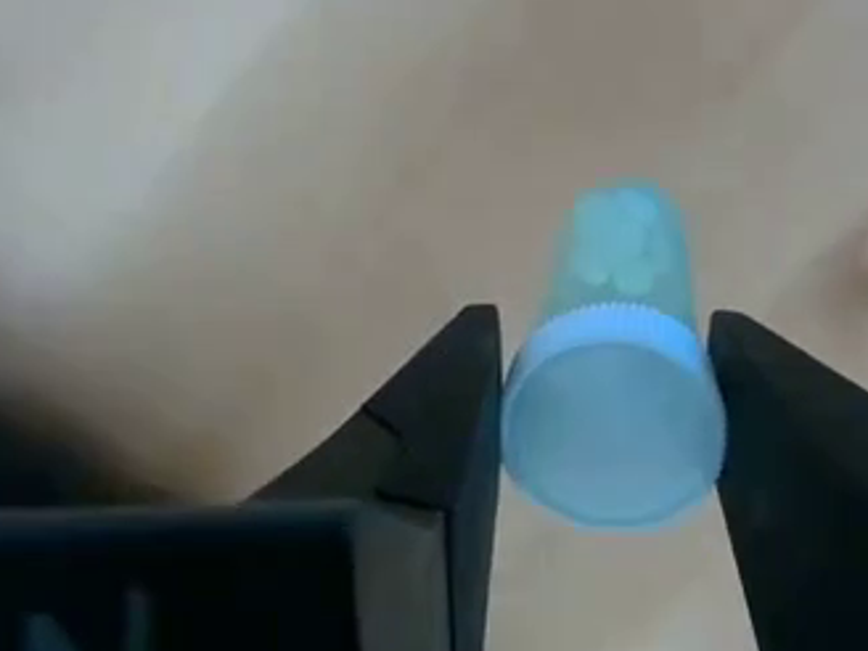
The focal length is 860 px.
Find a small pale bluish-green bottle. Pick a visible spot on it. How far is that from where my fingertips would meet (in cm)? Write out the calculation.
Where the fingertips would meet: pixel (618, 358), depth ~ 11.0 cm
Small pale bluish-green bottle: pixel (607, 358), depth ~ 9.3 cm
Forward = object depth - fingertip depth = 9.3 - 11.0 = -1.7 cm
Right of the fingertips ~ -0.3 cm
Down from the fingertips ~ -0.3 cm
Straight-line distance = sqrt(forward**2 + right**2 + down**2) = sqrt((-1.7)**2 + (-0.3)**2 + (-0.3)**2) = 1.8 cm
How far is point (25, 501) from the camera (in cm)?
22.4
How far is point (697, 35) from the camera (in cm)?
20.8
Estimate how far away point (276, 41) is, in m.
0.21
